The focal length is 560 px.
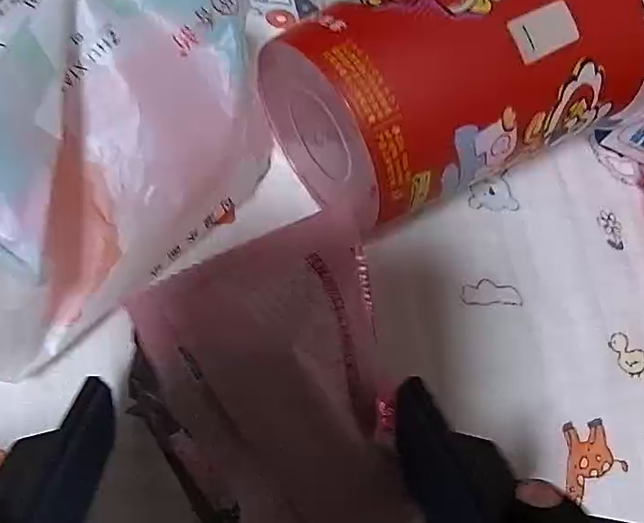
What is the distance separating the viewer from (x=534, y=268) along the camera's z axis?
6.90 inches

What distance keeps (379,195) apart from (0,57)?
93 mm

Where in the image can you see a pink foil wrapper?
(306, 446)

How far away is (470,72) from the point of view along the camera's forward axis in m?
0.121

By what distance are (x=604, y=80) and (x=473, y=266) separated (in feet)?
0.229

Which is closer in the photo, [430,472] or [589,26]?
[430,472]

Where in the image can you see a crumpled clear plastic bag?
[61, 165]

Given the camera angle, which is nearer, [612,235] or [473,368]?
[473,368]

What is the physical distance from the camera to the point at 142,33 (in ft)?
0.428

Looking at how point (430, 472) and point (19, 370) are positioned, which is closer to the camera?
point (430, 472)

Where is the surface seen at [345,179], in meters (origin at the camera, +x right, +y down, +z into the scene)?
(0.006, -0.020, 0.137)

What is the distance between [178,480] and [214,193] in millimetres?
75

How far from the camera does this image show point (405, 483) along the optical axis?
10.2 centimetres

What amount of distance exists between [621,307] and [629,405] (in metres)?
0.035

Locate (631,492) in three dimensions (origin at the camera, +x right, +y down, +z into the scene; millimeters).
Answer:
(104, 75, 152)

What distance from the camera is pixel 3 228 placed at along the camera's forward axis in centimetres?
10.1

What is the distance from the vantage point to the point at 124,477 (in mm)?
122

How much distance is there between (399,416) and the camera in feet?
0.350

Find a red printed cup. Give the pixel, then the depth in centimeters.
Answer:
[469,65], 12.1 centimeters

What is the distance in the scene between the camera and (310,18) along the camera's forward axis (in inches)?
5.00
